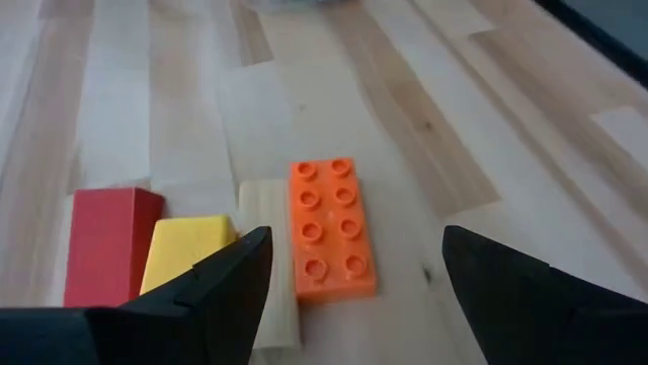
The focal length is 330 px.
Input: Which is closer to the gripper's fingertips, the red block @ [109, 243] or the tan block @ [282, 276]?
A) the tan block
B) the red block
Output: A
Input: gripper close to the yellow block @ [187, 252]: should it move right or left to back off?
A) right
B) left
Output: A
Input: Is the orange studded block @ [329, 228] outside the sphere of radius 1 centimetre centered on the gripper fingertips?
A) Yes
B) No
Output: A
